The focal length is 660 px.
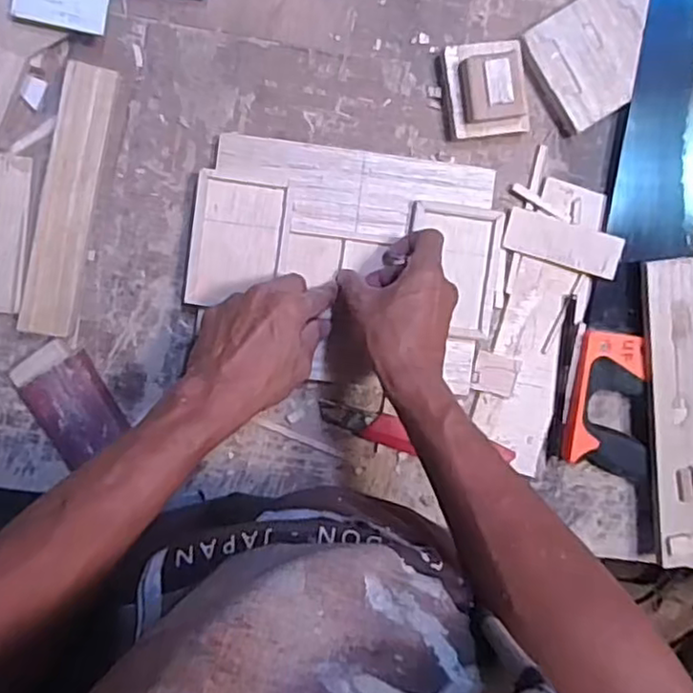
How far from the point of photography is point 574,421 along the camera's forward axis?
609mm

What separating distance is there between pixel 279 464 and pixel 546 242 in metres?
0.312

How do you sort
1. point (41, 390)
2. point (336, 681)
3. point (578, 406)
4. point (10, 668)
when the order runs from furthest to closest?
point (578, 406), point (41, 390), point (10, 668), point (336, 681)

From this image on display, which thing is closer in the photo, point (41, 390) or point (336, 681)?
point (336, 681)

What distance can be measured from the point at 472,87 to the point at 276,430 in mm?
344

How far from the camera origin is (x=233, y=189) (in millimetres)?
543

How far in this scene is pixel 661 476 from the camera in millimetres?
610

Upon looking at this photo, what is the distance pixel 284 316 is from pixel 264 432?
0.526 ft

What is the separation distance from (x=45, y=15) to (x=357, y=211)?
0.296 metres

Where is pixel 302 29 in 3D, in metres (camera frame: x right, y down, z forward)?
(-0.039, -0.280, 0.547)

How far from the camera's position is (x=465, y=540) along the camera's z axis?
40.5 cm

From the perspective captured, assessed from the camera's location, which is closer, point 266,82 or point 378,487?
point 266,82

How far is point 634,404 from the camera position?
0.624m

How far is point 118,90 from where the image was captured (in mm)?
533

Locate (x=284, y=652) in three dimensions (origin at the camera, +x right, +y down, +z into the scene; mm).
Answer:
(-27, 130, 304)

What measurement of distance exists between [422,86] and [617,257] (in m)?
0.232

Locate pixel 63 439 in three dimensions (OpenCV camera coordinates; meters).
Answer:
(-0.236, 0.074, 0.559)

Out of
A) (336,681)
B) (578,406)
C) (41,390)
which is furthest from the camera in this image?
(578,406)

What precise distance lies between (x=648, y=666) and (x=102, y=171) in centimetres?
50.0

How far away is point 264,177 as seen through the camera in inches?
21.46

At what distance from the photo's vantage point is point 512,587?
37.3 cm

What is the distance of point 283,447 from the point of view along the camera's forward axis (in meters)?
0.604
